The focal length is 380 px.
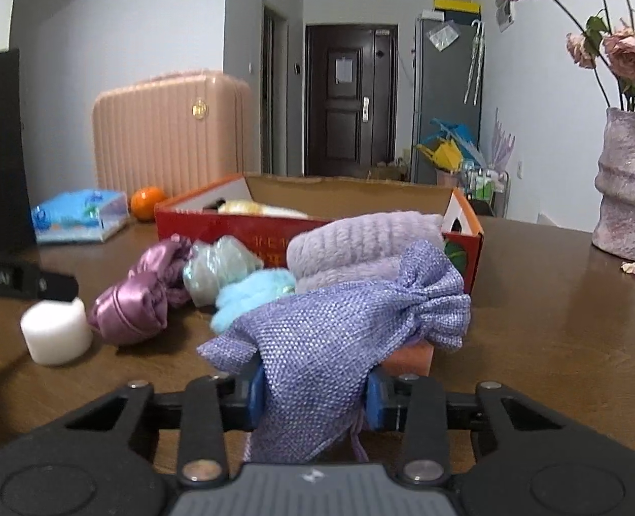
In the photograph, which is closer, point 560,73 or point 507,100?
point 560,73

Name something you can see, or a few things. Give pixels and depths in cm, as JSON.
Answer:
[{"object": "red box", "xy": [273, 229], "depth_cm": 34.1}, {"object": "lilac pouch", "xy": [339, 336], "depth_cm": 12.1}]

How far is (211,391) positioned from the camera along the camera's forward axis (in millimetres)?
86

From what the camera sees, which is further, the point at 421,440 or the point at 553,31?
the point at 553,31

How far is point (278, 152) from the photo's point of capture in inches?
154.37

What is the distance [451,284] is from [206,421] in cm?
10.8

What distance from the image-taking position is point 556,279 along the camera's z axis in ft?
1.280

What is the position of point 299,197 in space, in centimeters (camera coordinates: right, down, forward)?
(-2.7, -9.0, 55.9)

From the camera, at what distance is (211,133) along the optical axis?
570 millimetres

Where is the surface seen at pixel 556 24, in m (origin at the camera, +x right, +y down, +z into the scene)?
(0.939, -0.933, 1.052)

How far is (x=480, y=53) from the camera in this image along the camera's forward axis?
243.6cm

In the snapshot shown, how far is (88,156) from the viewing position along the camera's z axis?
3.059 metres

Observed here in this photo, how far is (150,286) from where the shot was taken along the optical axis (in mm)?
254

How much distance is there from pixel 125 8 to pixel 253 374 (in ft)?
11.931

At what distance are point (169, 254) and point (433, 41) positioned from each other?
299.3 cm

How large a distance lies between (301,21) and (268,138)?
1.811 meters

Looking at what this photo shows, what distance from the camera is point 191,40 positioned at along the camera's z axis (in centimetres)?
249.0

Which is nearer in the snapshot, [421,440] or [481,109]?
[421,440]
